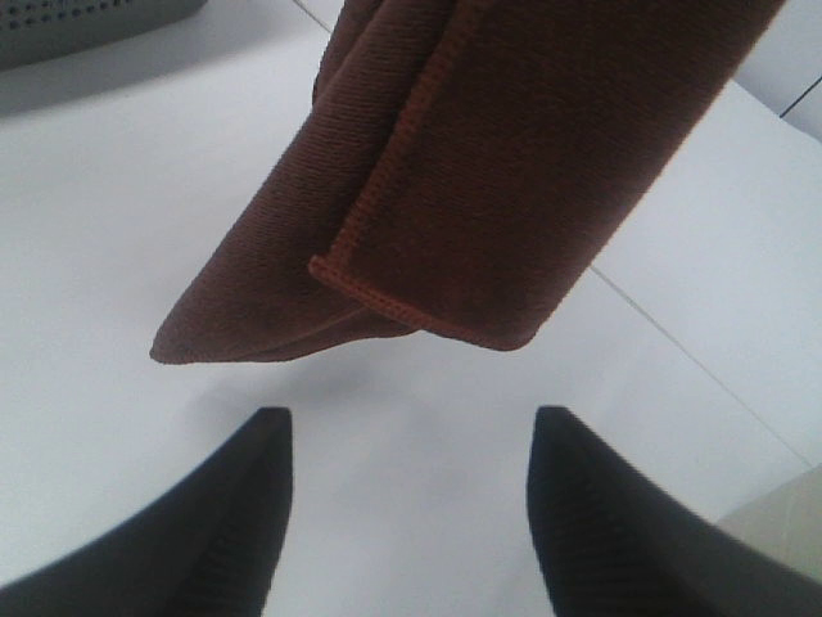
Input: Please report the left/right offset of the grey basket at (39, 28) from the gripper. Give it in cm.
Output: left: 21.1 cm
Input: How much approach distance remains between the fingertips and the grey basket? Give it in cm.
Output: 31.1 cm
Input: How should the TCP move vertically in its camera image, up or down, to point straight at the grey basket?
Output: up
